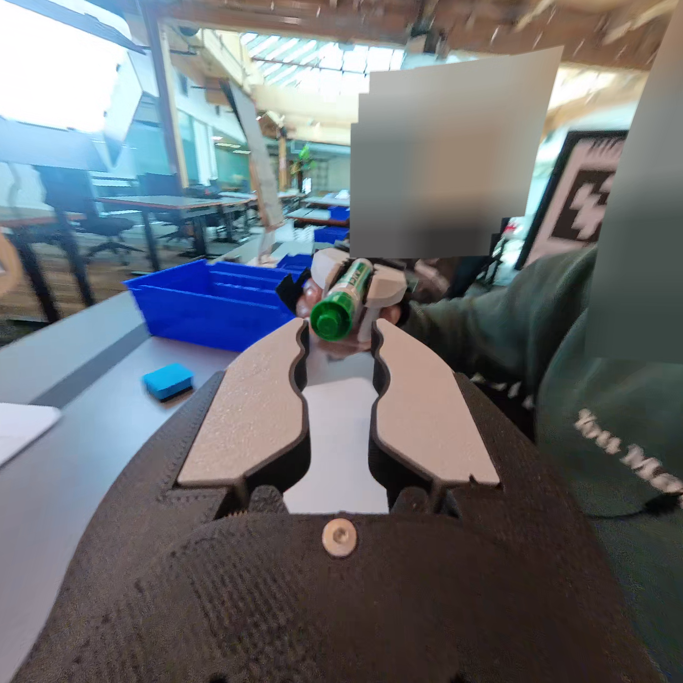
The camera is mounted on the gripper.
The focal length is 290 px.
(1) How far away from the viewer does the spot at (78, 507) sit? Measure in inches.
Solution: About 10.0in.
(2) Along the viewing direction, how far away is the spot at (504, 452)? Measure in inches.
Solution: About 2.7in.
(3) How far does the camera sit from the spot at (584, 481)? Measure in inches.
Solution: About 9.9in.
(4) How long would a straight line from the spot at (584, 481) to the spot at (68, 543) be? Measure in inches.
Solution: About 17.1in.
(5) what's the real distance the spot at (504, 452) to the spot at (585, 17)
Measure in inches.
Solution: About 247.2in.
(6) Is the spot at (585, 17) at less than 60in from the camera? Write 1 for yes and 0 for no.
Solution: 0
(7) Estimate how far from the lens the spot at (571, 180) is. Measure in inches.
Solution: About 24.8in.
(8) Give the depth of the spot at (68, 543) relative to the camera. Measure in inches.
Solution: About 9.1in.
